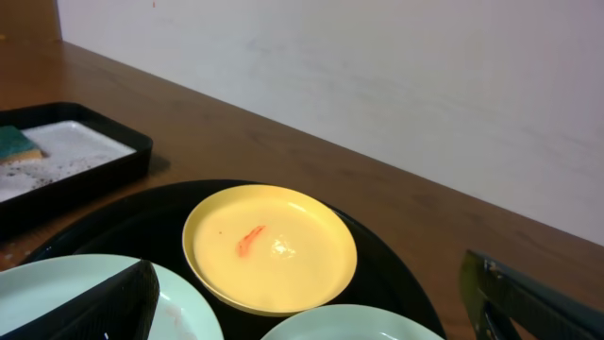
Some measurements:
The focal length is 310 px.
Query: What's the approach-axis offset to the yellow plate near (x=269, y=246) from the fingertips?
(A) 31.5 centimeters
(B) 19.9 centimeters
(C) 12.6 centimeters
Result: B
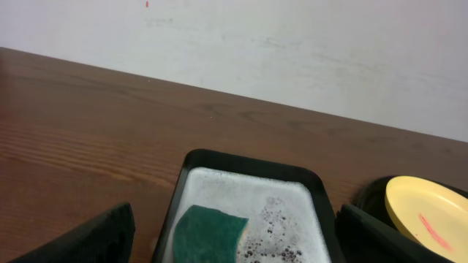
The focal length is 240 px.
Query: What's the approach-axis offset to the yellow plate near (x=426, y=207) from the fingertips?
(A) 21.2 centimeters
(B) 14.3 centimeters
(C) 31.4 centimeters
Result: A
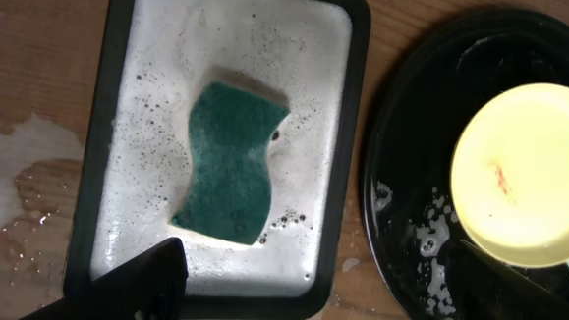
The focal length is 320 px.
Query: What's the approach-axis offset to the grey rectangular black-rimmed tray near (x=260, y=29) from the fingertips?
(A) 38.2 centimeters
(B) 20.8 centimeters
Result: B
